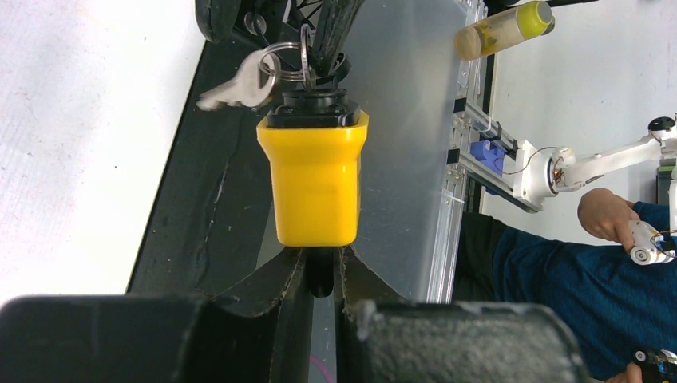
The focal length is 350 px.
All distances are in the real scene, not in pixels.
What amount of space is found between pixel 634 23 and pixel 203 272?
2556mm

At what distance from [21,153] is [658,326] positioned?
43.33 inches

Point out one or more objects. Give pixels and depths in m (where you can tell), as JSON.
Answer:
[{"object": "key ring", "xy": [290, 60]}, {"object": "padlock", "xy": [316, 184], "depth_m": 0.088}, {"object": "loose silver key", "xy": [235, 83]}]

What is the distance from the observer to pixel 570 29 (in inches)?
84.30

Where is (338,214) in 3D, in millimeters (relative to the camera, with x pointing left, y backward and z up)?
(-1, -92, -5)

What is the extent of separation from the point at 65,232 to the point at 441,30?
73.9cm

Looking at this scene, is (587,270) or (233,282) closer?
(233,282)

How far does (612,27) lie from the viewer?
1961mm

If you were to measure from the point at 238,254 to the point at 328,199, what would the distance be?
35.8 centimetres

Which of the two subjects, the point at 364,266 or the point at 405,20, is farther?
the point at 405,20

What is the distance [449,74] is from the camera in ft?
2.445

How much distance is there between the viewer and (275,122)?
0.280 ft

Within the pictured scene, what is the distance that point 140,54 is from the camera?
360mm

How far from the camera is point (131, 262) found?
1.147ft

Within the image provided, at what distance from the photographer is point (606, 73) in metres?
1.935

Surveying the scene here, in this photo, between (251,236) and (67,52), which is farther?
(251,236)

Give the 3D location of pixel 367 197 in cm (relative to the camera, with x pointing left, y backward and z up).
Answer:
(-5.2, -57.5, -0.3)

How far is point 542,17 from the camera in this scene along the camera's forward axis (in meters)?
0.629
